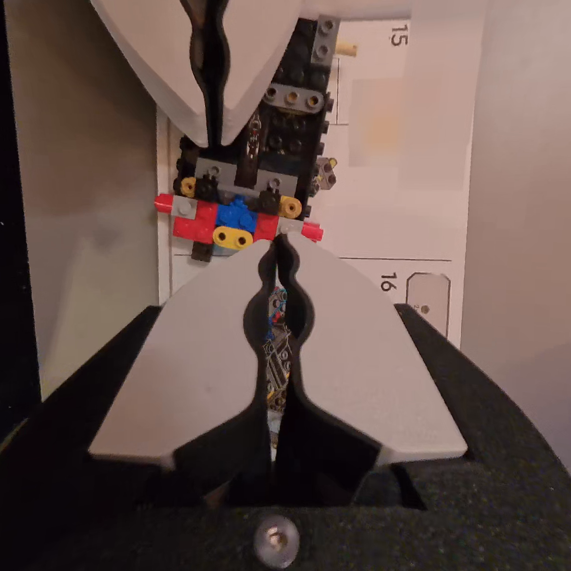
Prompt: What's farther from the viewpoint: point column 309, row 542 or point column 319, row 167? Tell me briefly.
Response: Point column 319, row 167 is further.

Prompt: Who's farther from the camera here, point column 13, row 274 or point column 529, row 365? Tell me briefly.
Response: My answer is point column 13, row 274.

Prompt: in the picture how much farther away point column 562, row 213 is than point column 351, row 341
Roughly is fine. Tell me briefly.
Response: Point column 562, row 213 sits 7cm further back.

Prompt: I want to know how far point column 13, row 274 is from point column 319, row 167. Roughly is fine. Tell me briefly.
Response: roughly 17cm

